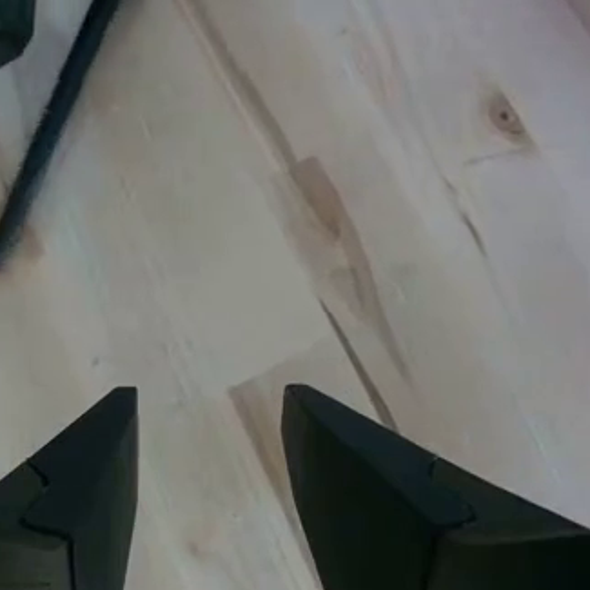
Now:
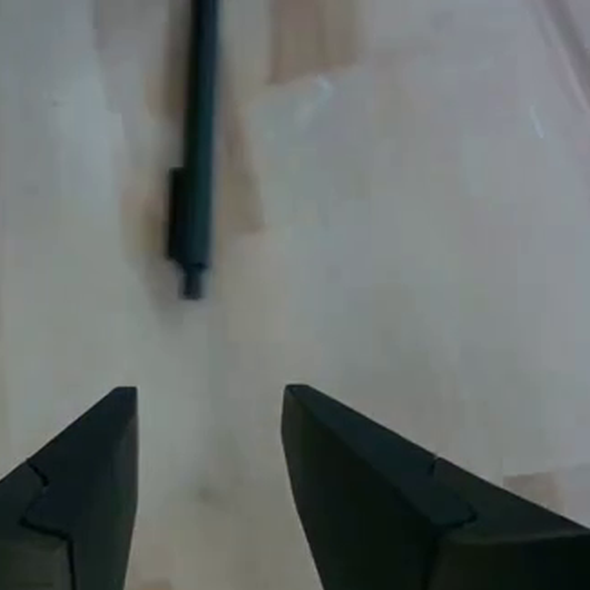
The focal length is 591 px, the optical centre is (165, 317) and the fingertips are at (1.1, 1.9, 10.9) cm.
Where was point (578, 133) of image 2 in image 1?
[237, 126]
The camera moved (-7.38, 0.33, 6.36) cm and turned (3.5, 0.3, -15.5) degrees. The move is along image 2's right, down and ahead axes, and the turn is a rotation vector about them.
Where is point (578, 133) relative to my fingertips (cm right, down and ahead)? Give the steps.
In image 1: (237, 126)
Lens distortion: small
Corrected for the turn = (237, 126) rotated by (-3.5, -0.3, 15.5) degrees = (276, 190)
Shift in x = 276 - 578 = -302 px
Pixels from centre = 276 - 165 = 111 px
Depth = (focal length * move right - pixels from centre * move ahead) / shift = (591 * (-7.38) - 111 * 6.36) / (-302) = (-4361.58 - 705.96) / (-302) = -5067.54 / (-302) = 16.8 cm
Right of the camera: about 11.9 cm
Down from the camera: about -5.3 cm
Offset = (right, down, depth) - fingertips = (11.9, -5.3, 16.8) - (1.1, 1.9, 10.9) = (10.8, -7.2, 5.9) cm
Is that point where the fingertips would close? no
